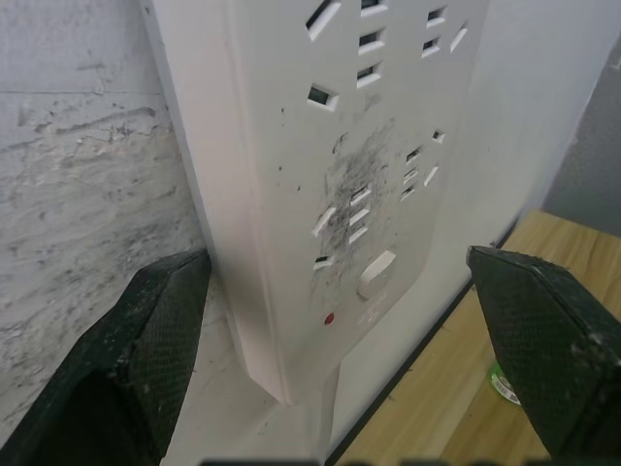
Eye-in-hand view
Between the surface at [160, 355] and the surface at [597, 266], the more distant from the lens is the surface at [597, 266].
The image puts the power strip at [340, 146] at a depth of 9cm.
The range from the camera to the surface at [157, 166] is 9cm.
